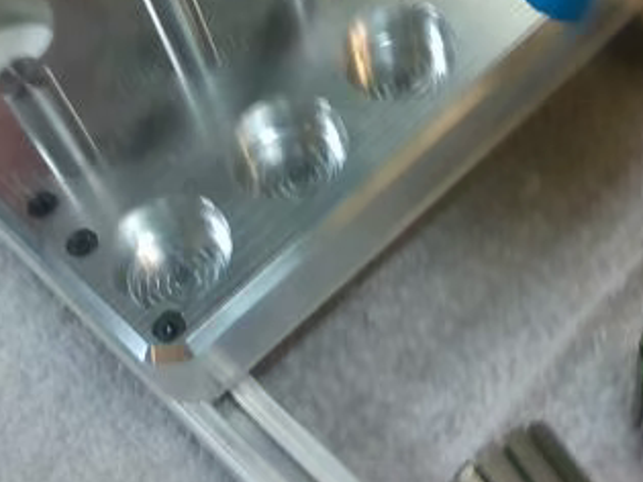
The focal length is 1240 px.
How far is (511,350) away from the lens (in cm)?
40.7

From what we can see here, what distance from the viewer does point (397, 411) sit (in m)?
0.404

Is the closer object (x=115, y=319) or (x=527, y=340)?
(x=115, y=319)

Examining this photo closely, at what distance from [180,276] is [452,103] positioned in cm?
10.2

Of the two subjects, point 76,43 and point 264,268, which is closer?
point 264,268

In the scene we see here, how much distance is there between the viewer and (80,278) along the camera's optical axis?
1.270 ft

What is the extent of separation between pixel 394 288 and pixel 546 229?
0.057m

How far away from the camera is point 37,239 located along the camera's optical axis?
39.7 cm

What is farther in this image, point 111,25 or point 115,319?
point 111,25

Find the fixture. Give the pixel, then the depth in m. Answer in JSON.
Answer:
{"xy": [237, 99], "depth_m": 0.411}

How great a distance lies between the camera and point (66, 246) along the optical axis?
0.393 metres

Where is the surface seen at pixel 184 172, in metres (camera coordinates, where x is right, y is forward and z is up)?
(-0.043, 0.399, 0.022)

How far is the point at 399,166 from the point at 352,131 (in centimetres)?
2.0

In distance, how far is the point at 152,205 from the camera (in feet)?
1.295

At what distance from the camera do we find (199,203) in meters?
0.393

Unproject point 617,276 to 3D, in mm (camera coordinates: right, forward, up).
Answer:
(100, 413, -12)

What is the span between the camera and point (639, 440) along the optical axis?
15.12 inches

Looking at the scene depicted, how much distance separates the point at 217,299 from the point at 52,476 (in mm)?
90
